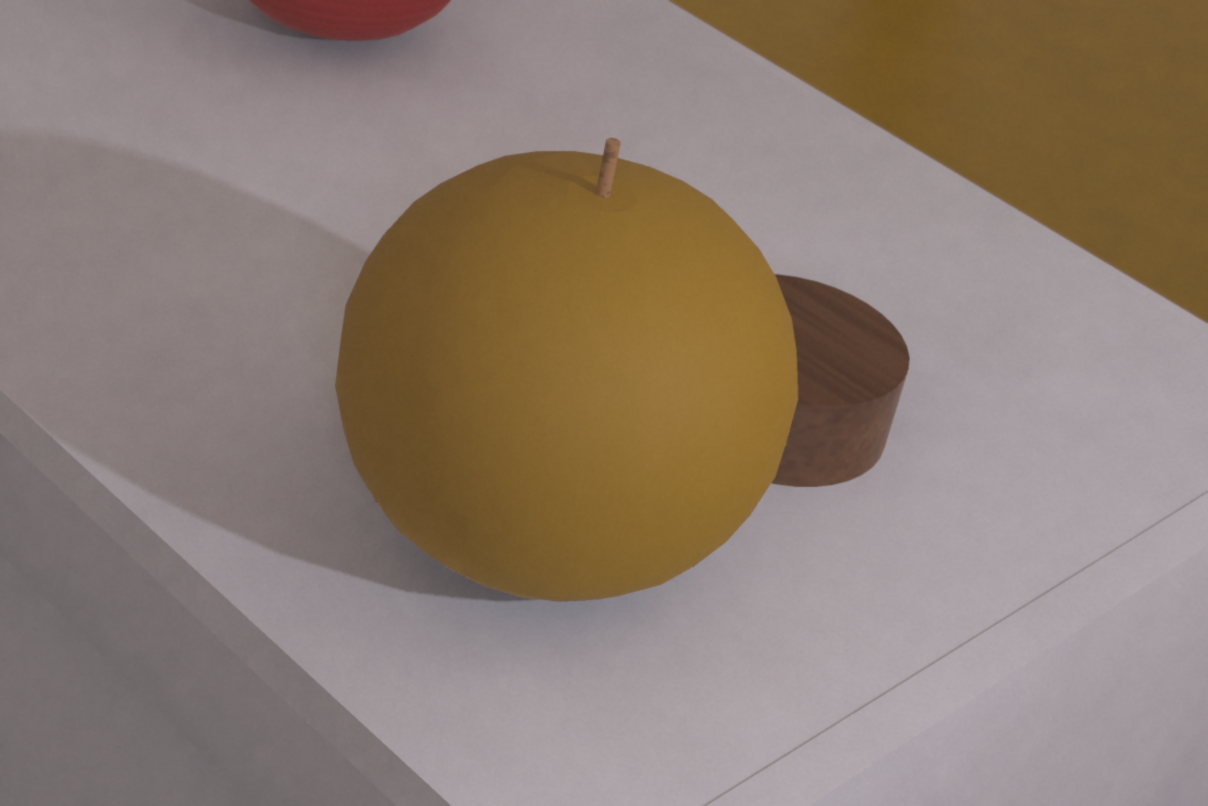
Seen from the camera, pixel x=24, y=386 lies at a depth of 0.44 metres.
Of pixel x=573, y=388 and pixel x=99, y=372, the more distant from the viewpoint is pixel x=99, y=372.
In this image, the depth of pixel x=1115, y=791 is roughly 0.51 metres.
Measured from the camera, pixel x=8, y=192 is 0.49 metres away.
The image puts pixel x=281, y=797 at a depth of 0.56 metres.
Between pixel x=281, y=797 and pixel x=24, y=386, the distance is 0.16 metres.
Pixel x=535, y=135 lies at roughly 0.55 metres from the camera.
